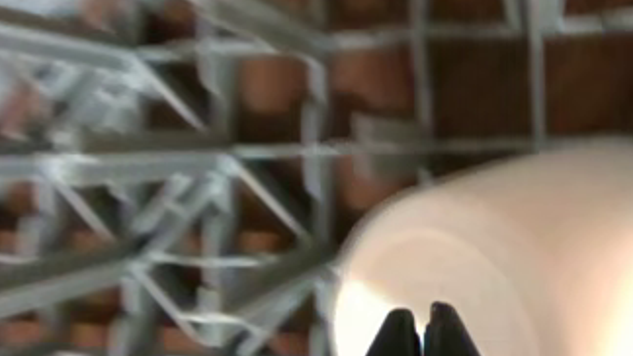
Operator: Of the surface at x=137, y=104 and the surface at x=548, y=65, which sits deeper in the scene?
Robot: The surface at x=137, y=104, by depth.
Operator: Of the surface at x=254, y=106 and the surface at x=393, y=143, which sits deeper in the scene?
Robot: The surface at x=254, y=106, by depth.
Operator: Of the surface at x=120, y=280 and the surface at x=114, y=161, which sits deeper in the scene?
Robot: The surface at x=120, y=280, by depth.
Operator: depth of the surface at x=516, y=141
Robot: It's about 19.9 cm away.
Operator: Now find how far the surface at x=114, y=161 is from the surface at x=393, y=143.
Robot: It's about 7.7 cm.
